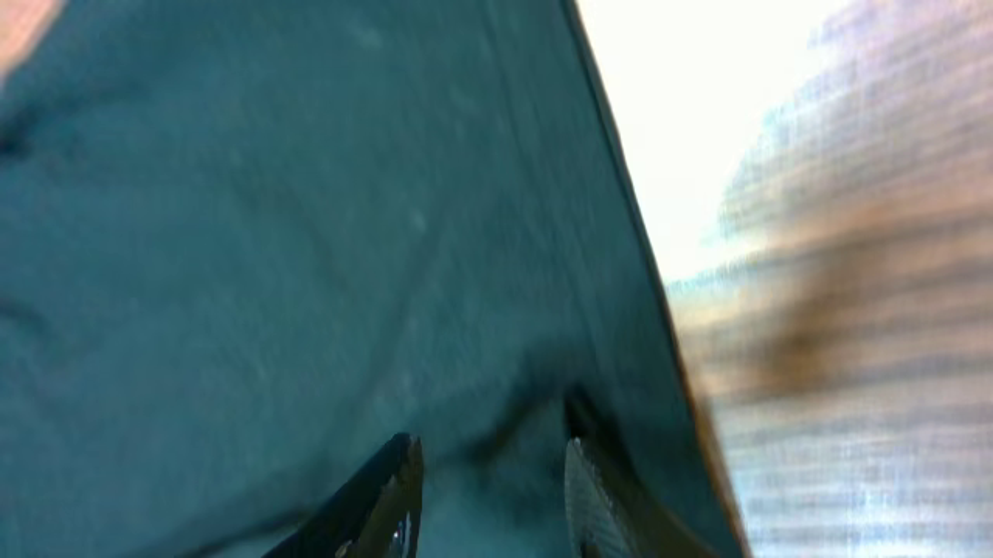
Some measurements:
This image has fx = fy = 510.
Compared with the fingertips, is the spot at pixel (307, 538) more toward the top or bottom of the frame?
bottom
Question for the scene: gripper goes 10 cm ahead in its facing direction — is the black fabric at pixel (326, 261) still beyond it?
no
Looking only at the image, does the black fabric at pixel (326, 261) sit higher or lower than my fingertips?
higher
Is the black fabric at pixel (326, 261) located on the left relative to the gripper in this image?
yes
